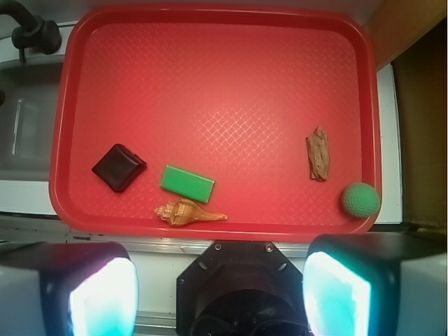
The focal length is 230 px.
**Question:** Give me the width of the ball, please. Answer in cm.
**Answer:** 4.3 cm

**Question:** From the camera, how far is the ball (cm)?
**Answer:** 26.4 cm

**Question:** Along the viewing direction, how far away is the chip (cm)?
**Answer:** 29.2 cm

